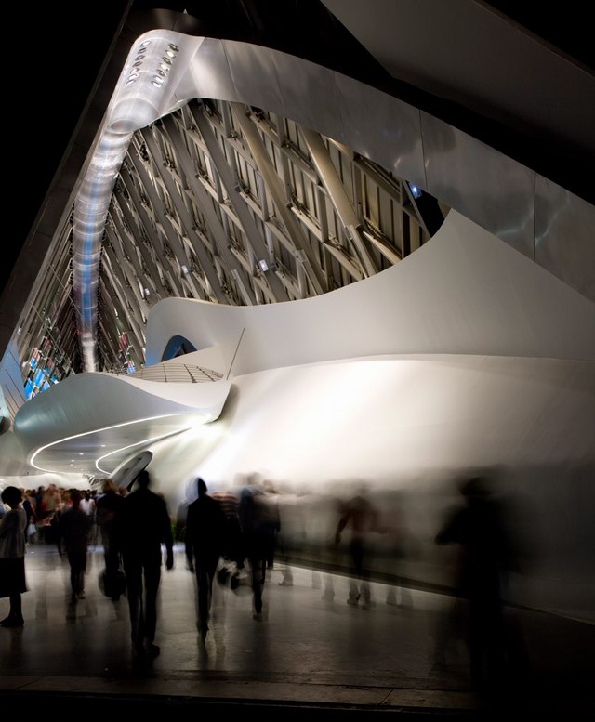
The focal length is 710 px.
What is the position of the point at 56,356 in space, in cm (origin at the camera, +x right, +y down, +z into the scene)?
(-1910, -37, 5594)

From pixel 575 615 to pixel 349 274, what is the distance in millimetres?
12091

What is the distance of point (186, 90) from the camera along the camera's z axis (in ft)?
42.4

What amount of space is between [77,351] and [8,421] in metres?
52.6

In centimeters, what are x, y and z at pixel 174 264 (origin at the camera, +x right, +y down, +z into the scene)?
(-518, -407, 2972)

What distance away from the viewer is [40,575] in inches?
414

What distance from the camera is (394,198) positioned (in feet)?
39.5

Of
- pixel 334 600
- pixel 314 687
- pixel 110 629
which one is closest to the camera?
pixel 314 687

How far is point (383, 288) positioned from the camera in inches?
419

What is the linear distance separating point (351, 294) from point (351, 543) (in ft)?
16.0

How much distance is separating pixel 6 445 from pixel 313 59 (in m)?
23.8

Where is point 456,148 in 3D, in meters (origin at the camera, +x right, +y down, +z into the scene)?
(1.24, -1.67, 5.54)

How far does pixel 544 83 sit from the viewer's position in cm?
469

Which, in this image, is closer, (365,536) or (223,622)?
(223,622)

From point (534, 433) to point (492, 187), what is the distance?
8.35ft

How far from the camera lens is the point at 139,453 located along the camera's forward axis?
918 inches

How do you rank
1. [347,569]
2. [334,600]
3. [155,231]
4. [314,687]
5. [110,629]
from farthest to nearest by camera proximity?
[155,231] > [347,569] > [334,600] > [110,629] > [314,687]

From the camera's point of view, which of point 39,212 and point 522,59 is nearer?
point 522,59

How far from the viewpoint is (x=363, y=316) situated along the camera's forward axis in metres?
11.5

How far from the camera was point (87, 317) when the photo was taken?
49.7 m

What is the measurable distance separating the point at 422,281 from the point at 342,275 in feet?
25.2

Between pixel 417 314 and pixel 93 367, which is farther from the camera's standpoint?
pixel 93 367

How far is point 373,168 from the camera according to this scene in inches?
495
